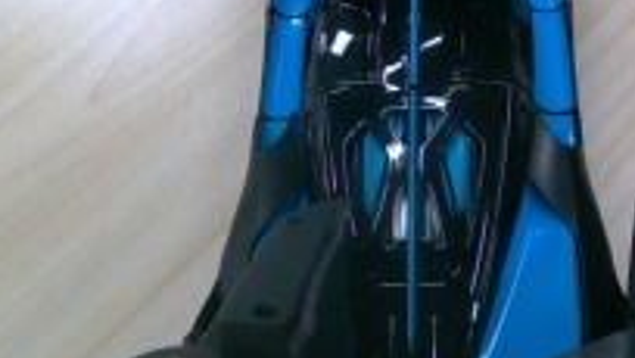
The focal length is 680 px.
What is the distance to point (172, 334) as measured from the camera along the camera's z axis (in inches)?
5.49

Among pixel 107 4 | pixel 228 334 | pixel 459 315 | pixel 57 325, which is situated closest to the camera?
pixel 228 334

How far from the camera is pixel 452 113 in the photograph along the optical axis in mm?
104

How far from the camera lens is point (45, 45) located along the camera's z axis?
0.600ft

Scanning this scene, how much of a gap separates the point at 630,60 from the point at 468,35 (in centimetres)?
6.7

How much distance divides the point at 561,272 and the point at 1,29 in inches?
6.19

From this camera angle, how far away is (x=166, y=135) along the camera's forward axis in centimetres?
16.4

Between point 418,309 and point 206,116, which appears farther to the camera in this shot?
point 206,116

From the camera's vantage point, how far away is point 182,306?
142 mm

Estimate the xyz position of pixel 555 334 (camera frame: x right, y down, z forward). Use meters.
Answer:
(0.033, 0.022, 0.089)

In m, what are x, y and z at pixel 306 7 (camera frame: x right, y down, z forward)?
(-0.001, -0.032, 0.128)

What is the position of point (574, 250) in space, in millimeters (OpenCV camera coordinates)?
(38, 10, 94)

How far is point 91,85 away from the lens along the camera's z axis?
0.174 meters

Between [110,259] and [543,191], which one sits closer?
[543,191]

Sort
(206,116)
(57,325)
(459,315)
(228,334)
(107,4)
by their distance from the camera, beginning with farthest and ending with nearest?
(107,4) → (206,116) → (57,325) → (459,315) → (228,334)

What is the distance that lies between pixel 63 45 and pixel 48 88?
13mm

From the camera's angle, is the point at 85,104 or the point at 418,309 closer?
the point at 418,309

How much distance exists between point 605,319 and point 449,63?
4.7cm

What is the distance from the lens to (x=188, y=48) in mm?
176

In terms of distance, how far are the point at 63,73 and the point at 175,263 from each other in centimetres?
6.2

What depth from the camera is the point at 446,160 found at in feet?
0.331

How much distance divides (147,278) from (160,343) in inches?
0.58

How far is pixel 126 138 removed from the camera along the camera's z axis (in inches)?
6.49
